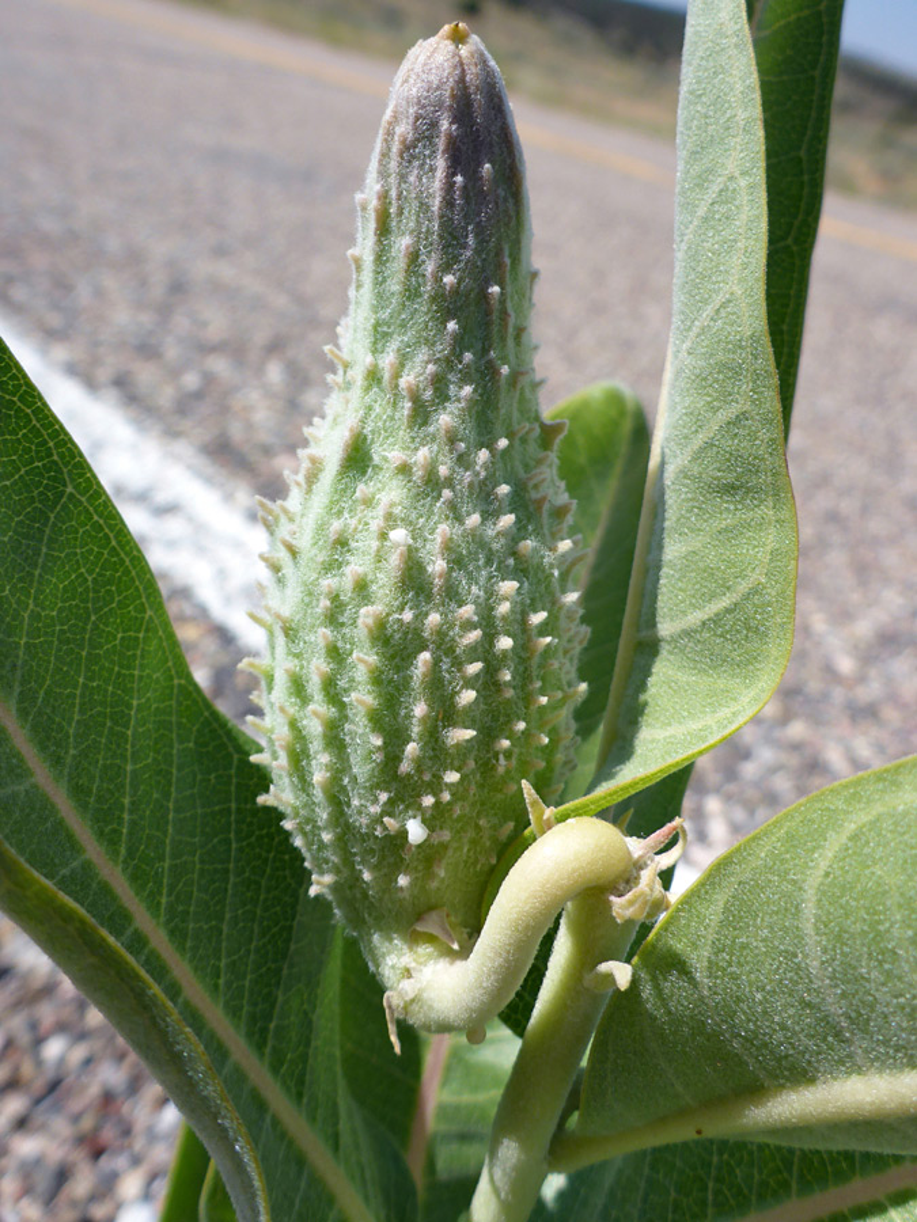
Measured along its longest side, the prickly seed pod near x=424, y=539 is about nine centimetres.
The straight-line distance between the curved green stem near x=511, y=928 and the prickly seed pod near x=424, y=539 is three centimetres.
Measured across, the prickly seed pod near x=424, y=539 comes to three centimetres.
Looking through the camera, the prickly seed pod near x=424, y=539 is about fifteen centimetres away.
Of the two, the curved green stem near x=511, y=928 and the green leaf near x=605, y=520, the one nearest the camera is the curved green stem.
